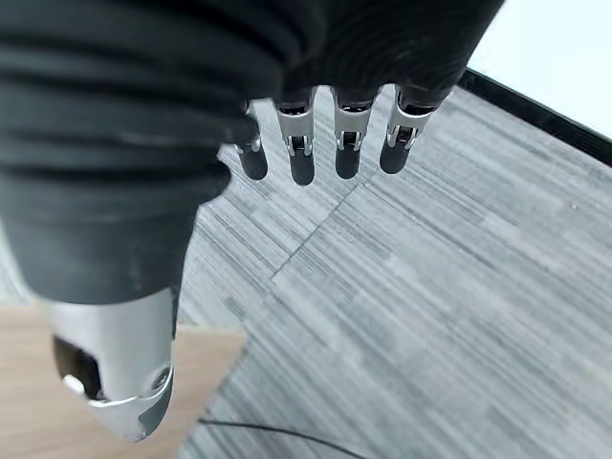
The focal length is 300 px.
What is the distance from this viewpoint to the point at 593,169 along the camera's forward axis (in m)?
0.645

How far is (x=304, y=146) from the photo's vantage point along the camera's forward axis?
0.656 feet

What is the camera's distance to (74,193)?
78 millimetres

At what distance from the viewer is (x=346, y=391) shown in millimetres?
592

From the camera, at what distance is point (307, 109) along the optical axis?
0.567ft

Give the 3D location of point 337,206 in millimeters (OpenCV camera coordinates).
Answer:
(109, -91, 720)

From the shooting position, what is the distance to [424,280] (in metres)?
0.633

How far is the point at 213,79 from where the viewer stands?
0.053 m

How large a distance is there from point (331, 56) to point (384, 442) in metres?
0.656

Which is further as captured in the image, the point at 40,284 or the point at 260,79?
the point at 40,284

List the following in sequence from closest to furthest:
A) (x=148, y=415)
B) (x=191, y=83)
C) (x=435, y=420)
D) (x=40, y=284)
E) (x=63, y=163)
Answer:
(x=191, y=83)
(x=63, y=163)
(x=40, y=284)
(x=148, y=415)
(x=435, y=420)

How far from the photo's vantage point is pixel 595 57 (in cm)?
62.9

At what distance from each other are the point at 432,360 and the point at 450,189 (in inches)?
14.62

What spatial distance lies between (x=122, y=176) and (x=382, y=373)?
627 mm

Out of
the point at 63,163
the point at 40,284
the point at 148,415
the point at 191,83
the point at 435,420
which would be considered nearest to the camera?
the point at 191,83

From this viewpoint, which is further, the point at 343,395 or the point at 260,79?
the point at 343,395

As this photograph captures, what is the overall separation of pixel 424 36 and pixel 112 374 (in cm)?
15.4

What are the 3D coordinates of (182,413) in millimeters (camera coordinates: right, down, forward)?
(-187, 290, 518)

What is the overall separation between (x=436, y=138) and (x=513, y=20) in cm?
31.2

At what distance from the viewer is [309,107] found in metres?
0.173

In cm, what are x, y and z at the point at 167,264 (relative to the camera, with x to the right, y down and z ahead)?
(-4.4, 0.7, 10.8)

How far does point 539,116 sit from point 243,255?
76.7cm

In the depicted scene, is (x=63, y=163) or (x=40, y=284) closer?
(x=63, y=163)
